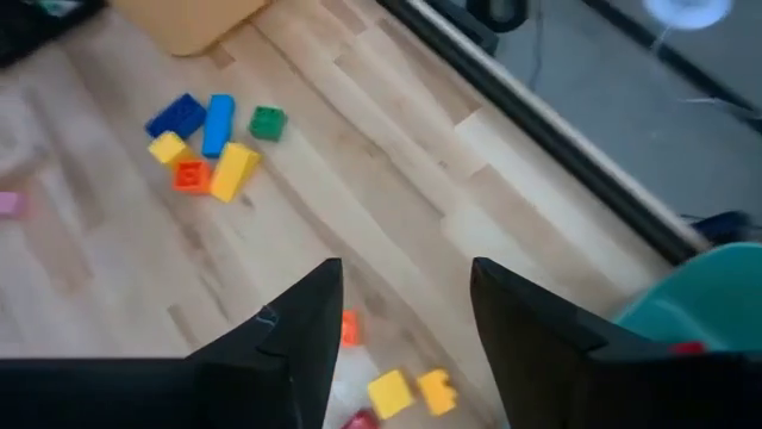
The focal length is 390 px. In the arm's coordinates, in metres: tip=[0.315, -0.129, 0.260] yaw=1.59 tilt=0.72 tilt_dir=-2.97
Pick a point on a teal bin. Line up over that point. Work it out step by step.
Teal bin: pixel (703, 308)
Where the gripper would land: (427, 331)
Gap right in the picture ~ 0.235 m
Gap up in the picture ~ 0.017 m
Picture right, in the arm's axes = (cos(yaw), sin(yaw)) = (cos(1.59), sin(1.59)) = (-0.019, 1.000)
Picture up, in the arm's axes = (-sin(yaw), cos(yaw)) = (-1.000, -0.019)
Move = gap right * picture right + gap up * picture up = 0.235 * (-0.019, 1.000) + 0.017 * (-1.000, -0.019) = (-0.021, 0.235) m
Target = tip + move = (0.315, -0.129) + (-0.021, 0.235) = (0.294, 0.106) m
Length of the move = sqrt((-0.021)**2 + 0.235**2) = 0.236 m
Lined up before moving (within 0.02 m)? 0.236 >= 0.02, so no
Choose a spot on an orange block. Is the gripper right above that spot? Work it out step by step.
Orange block: pixel (192, 180)
Where the gripper would land: (427, 331)
Gap right in the picture ~ -0.239 m
Gap up in the picture ~ 0.150 m
Picture right, in the arm's axes = (cos(yaw), sin(yaw)) = (cos(1.59), sin(1.59)) = (-0.019, 1.000)
Picture up, in the arm's axes = (-sin(yaw), cos(yaw)) = (-1.000, -0.019)
Move = gap right * picture right + gap up * picture up = -0.239 * (-0.019, 1.000) + 0.150 * (-1.000, -0.019) = (-0.145, -0.242) m
Target = tip + move = (0.315, -0.129) + (-0.145, -0.242) = (0.170, -0.371) m
Length of the move = sqrt((-0.145)**2 + (-0.242)**2) = 0.282 m
Lined up (within 0.02 m)? 0.282 >= 0.02, so no
